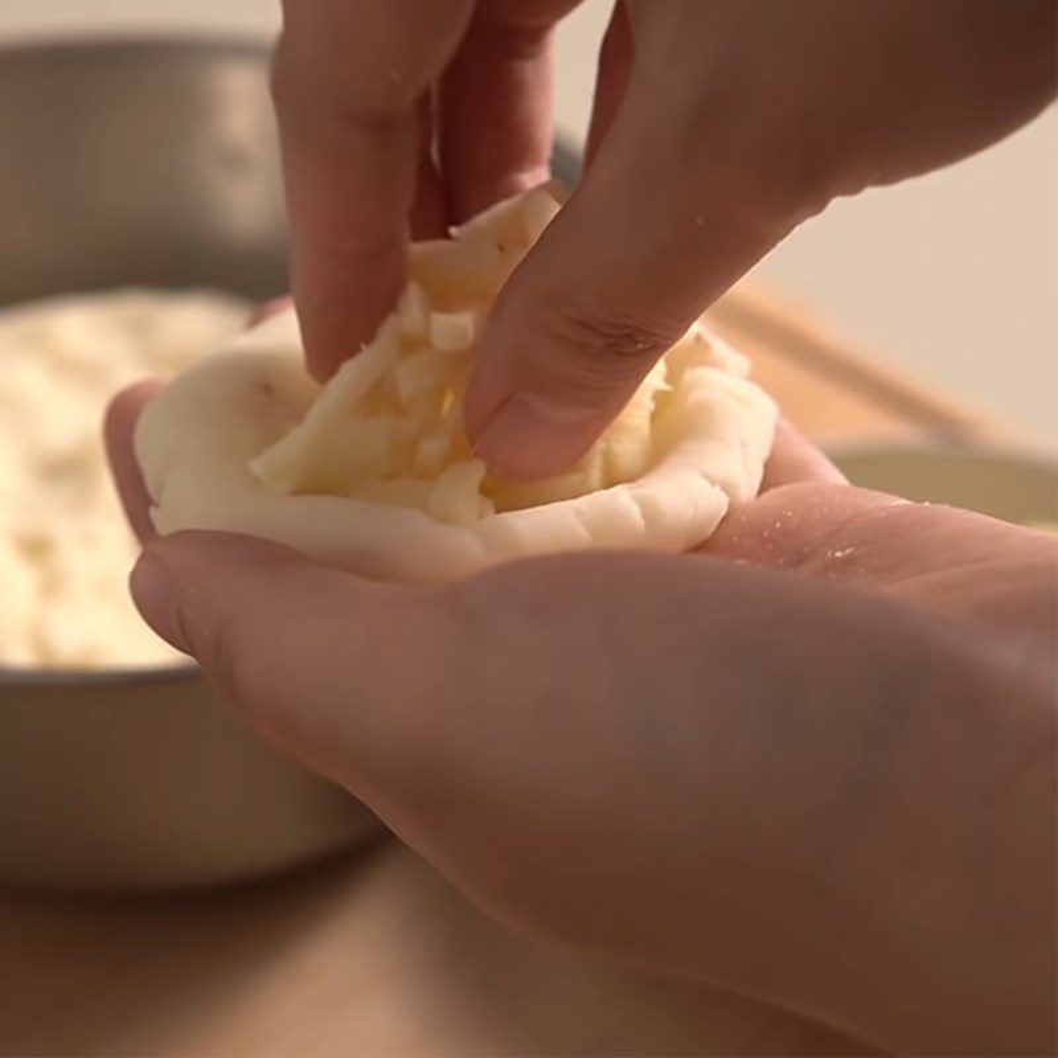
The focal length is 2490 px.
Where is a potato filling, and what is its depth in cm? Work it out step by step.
Location: (426, 393)
Opposite edges: (279, 492), (692, 329)
Span in the image = √((692 - 279)² + (492 - 329)²) = 444 px
Actual span ≈ 6.2 cm
Depth = focal length × actual span / span in the image = 2490 × 6.2 / 444 = 34.8 cm
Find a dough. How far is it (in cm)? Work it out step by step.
Location: (417, 447)
Opposite edges: (136, 442), (771, 431)
Span in the image = √((771 - 136)² + (442 - 431)²) = 635 px
Actual span ≈ 8.9 cm
Depth = focal length × actual span / span in the image = 2490 × 8.9 / 635 = 34.9 cm
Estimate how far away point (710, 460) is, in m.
0.352
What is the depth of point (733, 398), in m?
0.367
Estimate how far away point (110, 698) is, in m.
0.355
